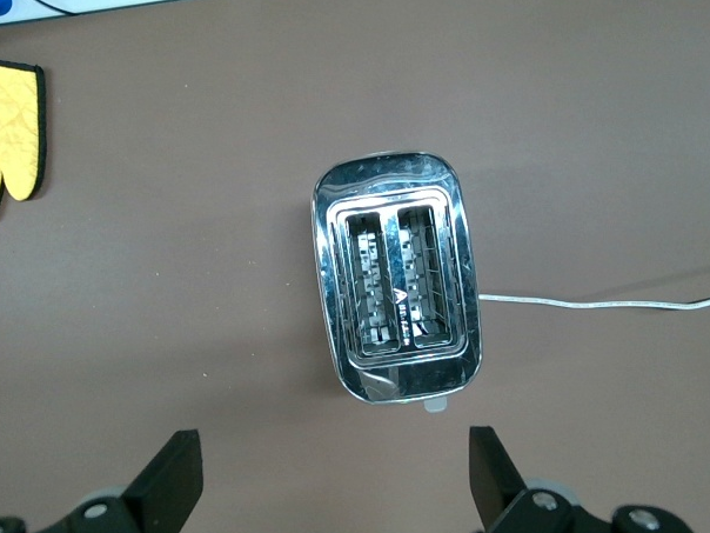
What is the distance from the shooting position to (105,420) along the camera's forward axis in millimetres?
638

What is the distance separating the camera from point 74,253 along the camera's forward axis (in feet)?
2.087

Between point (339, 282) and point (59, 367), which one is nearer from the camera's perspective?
point (339, 282)

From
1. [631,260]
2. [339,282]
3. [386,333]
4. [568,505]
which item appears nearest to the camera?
[568,505]

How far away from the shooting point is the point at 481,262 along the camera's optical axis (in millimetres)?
627

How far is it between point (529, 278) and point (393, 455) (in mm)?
313

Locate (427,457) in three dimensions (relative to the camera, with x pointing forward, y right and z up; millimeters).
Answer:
(634, 102, -268)

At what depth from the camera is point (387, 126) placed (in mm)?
627

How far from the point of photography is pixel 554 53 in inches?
24.44

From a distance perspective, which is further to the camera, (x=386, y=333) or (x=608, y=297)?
(x=608, y=297)

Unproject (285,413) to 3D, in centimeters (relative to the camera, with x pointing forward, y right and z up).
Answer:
(63.7, -9.8, -20.6)

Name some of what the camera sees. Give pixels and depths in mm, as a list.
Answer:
- toaster (400,280): 447 mm

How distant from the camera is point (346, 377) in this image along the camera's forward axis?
0.454 m

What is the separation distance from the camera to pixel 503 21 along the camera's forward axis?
622 mm

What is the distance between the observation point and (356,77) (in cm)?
62.8

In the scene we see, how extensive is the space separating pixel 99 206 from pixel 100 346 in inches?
7.66

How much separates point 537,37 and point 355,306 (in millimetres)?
467

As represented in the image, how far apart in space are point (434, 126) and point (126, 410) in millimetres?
582
